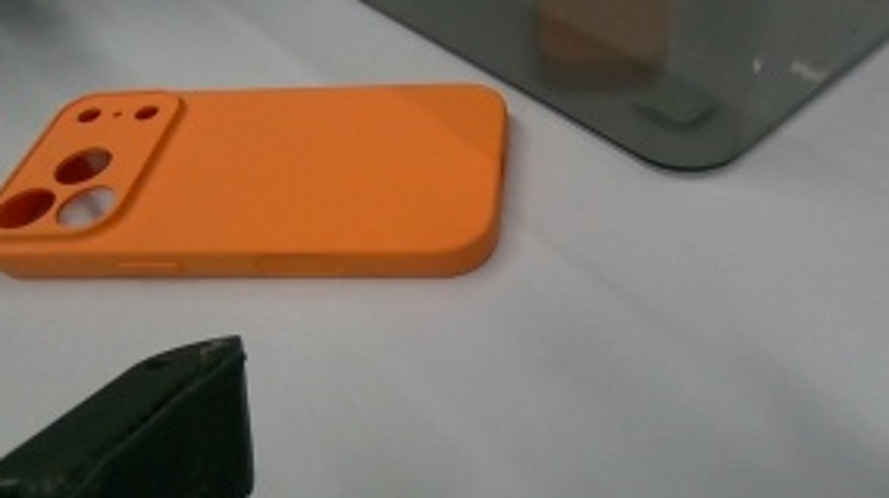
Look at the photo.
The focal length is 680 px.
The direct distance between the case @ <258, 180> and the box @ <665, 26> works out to 15.6 centimetres.
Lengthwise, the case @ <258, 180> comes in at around 14.9 centimetres.
